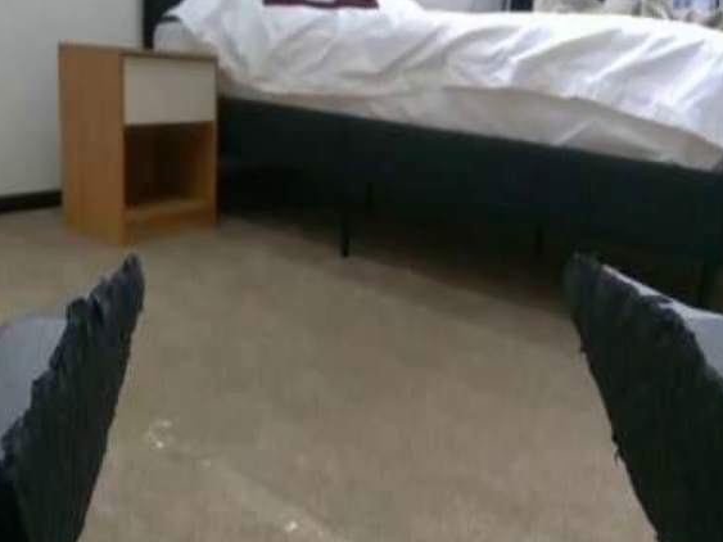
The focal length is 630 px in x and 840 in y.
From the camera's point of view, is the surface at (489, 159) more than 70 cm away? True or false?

True

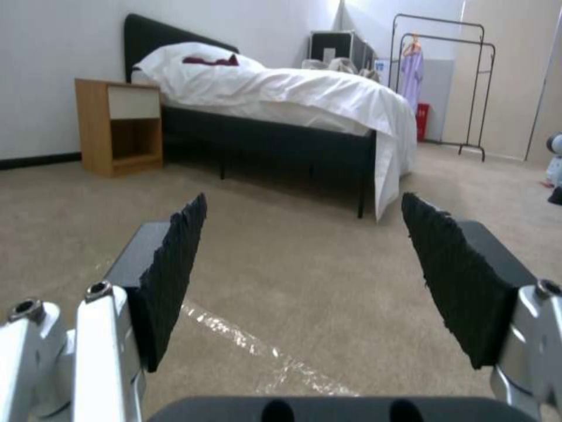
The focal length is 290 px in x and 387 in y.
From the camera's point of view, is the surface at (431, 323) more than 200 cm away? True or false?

False

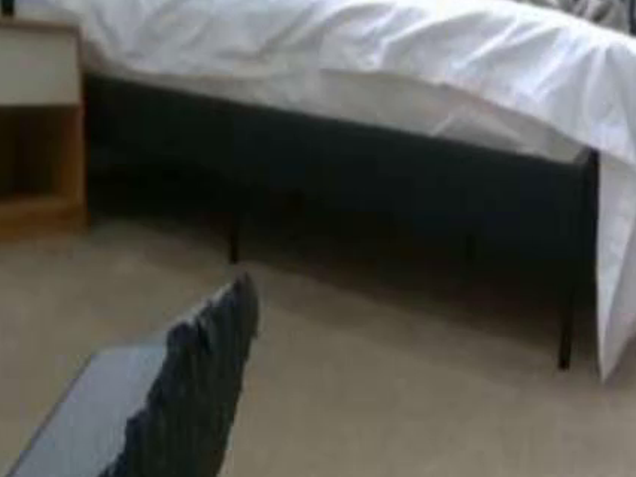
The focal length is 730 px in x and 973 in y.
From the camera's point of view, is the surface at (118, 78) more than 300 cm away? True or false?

False

